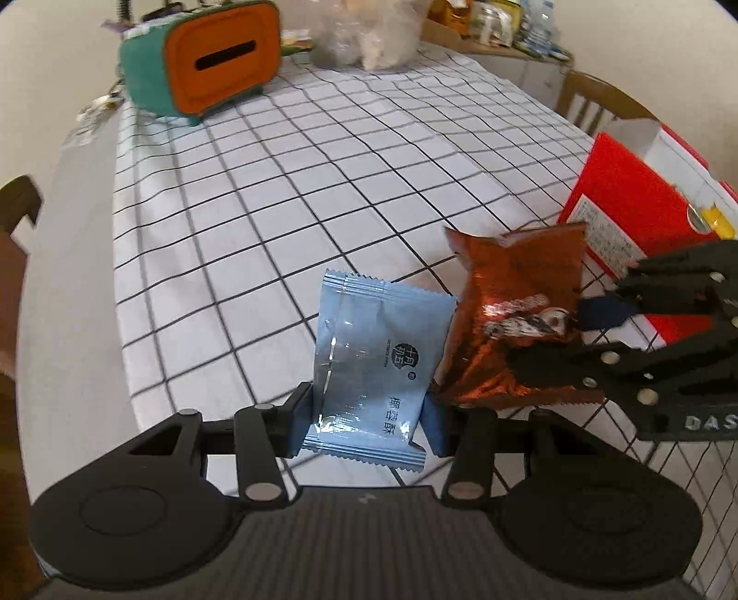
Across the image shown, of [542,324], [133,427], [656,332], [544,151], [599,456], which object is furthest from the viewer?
[544,151]

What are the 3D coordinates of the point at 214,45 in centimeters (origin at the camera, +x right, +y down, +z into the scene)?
(-18.2, -31.4, 29.4)

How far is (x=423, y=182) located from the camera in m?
0.305

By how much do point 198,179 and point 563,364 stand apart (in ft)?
1.083

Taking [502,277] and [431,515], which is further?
[502,277]

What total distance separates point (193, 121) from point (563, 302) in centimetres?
44.1

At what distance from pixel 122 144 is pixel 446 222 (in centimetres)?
40.1

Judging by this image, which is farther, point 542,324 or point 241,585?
point 542,324

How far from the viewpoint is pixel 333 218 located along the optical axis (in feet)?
0.878

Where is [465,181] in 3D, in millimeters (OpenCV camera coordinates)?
(97, -124, 312)

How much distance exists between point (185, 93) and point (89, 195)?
16.1 centimetres

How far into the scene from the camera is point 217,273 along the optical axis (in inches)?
9.05

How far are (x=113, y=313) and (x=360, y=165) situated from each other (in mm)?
252

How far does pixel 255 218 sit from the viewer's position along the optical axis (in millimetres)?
264

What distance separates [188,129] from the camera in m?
0.350

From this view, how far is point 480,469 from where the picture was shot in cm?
6.6

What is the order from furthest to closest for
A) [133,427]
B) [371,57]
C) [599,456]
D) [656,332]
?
[371,57], [656,332], [133,427], [599,456]

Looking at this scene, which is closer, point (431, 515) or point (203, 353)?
point (431, 515)

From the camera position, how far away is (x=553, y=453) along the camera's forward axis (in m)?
0.068

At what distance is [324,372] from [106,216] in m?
0.288

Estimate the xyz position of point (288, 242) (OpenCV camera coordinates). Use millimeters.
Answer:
(-57, -49, 251)

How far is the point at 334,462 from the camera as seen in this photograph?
0.168 m

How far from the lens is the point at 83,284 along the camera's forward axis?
216 mm
